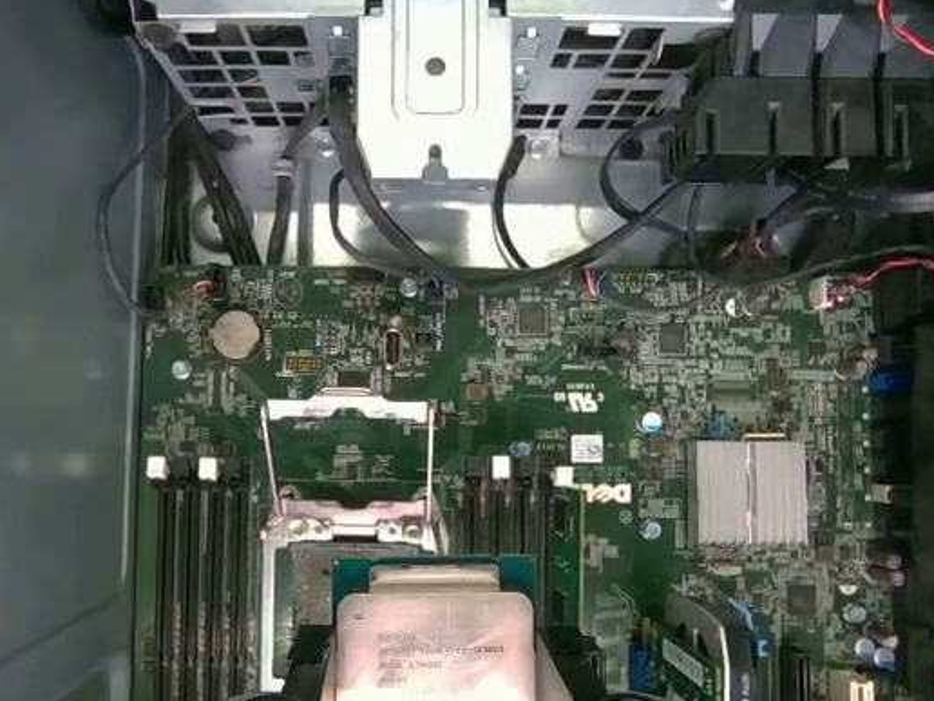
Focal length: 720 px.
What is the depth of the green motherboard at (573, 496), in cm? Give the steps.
Physical span ≈ 29.8 cm
Endpoints: (140, 495), (868, 498)
Apparent span = sqrt((868 - 140)^2 + (498 - 495)^2) = 728 px
Distance from the camera = focal length * physical span / apparent span = 720 * 29.8 / 728 = 29.5 cm
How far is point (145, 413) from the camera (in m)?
0.298
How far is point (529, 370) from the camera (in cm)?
29.7
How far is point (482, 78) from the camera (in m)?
0.222
